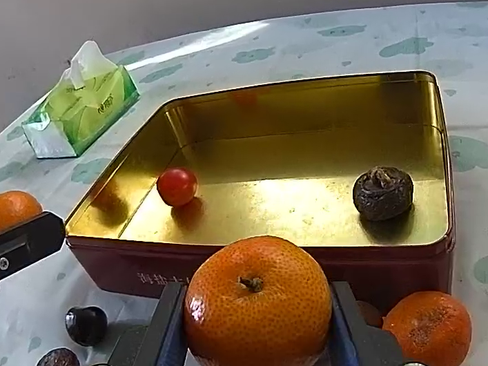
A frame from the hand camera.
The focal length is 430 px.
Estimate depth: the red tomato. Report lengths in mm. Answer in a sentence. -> From the look of it, the red tomato is 314 millimetres from the camera.
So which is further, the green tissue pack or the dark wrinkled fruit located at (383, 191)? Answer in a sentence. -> Comparing the dark wrinkled fruit located at (383, 191) and the green tissue pack, the more distant object is the green tissue pack.
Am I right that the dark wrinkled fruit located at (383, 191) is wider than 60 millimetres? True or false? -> false
